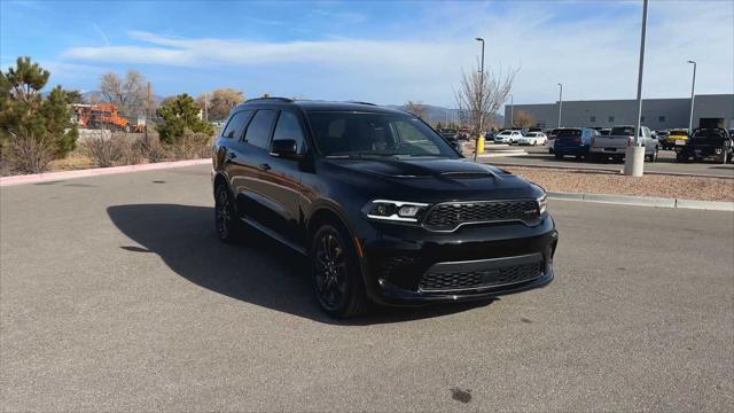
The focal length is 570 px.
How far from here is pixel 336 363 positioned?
3779 mm

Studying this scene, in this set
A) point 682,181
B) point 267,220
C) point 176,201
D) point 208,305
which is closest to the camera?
point 208,305

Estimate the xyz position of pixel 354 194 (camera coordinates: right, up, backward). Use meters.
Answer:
(-0.09, 0.09, -4.26)

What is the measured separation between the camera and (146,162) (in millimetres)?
20984

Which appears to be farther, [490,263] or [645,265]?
[645,265]

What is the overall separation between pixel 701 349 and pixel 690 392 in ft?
2.69

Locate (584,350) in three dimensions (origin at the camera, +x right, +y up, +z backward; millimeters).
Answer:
(1553, -1028, -4051)

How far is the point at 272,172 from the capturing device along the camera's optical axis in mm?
5629

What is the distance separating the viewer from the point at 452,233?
13.2 feet

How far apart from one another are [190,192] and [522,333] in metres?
9.84

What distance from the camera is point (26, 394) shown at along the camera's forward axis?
3328mm

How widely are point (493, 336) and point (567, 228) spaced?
5098mm

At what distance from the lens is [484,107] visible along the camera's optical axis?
22578mm

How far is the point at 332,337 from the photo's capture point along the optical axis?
421 cm

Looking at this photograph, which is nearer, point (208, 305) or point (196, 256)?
point (208, 305)

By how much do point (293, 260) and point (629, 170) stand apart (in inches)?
521

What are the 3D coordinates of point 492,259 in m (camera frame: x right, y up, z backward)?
(0.91, -0.39, -4.11)

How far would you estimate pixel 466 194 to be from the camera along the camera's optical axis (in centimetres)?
409

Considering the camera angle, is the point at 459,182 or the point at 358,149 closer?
the point at 459,182

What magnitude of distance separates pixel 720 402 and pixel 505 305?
6.24 ft

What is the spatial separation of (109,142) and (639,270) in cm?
1781

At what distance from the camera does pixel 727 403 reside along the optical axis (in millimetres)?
3311

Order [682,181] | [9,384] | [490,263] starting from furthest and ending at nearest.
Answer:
[682,181] → [490,263] → [9,384]
